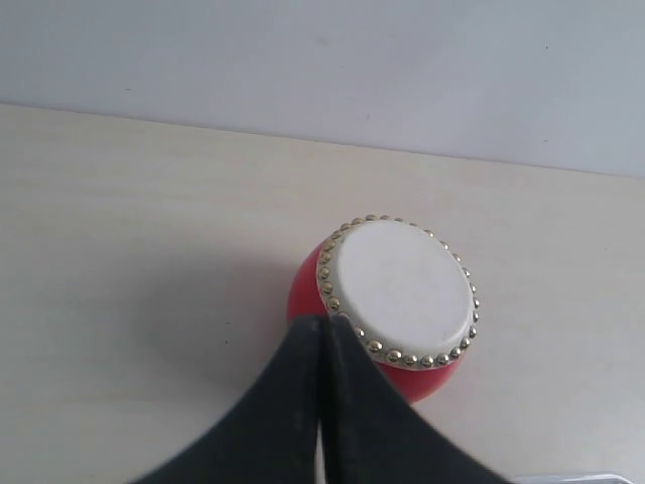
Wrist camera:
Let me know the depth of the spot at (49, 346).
14.3 inches
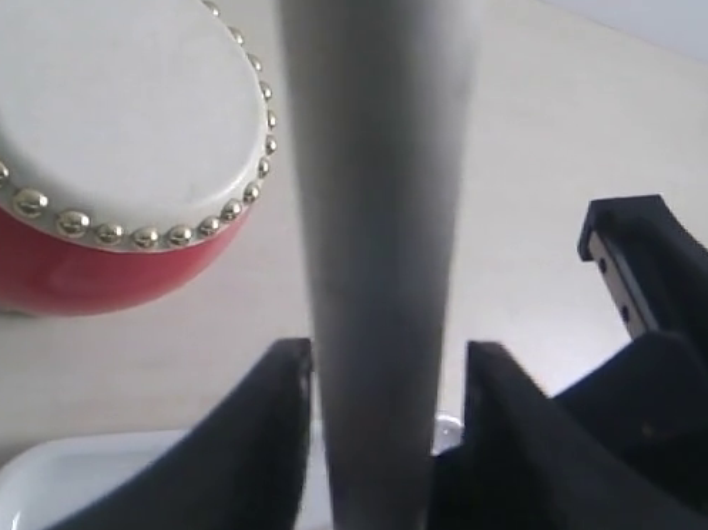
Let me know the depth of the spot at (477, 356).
4.5 inches
